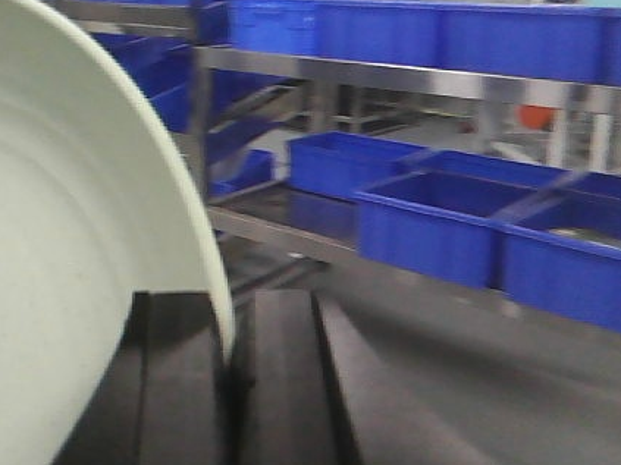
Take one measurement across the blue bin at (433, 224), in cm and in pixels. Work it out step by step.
True size ≈ 34.9 cm
Edges: (358, 209), (498, 237)
Size in the image = √((498 - 358)² + (237 - 209)²) = 143 px
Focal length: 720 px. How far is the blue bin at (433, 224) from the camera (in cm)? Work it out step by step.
Depth = focal length · true size / size in the image = 720 · 34.9 / 143 = 175.7 cm
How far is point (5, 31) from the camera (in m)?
0.158
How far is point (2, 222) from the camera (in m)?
0.168
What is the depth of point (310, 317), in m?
0.107
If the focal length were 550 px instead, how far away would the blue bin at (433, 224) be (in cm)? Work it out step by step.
Depth = focal length · true size / size in the image = 550 · 34.9 / 143 = 134.2 cm
